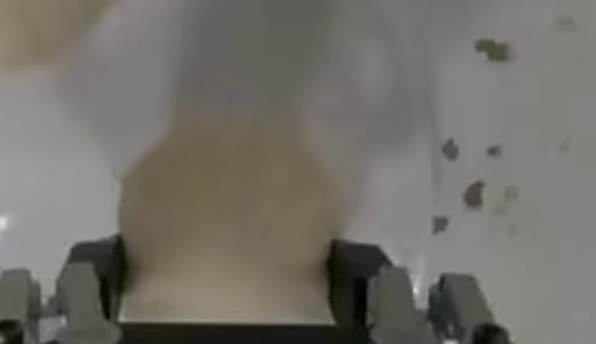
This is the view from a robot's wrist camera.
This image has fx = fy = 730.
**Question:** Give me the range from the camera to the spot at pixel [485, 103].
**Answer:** Maybe 12.6 in.

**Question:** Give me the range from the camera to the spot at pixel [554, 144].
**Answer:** Maybe 13.0 in.

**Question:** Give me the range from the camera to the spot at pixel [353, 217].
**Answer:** Maybe 12.1 in.

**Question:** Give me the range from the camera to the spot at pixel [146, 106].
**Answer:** Maybe 11.0 in.

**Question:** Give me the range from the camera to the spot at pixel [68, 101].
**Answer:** Maybe 10.7 in.

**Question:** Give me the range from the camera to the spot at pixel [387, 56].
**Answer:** Maybe 11.8 in.

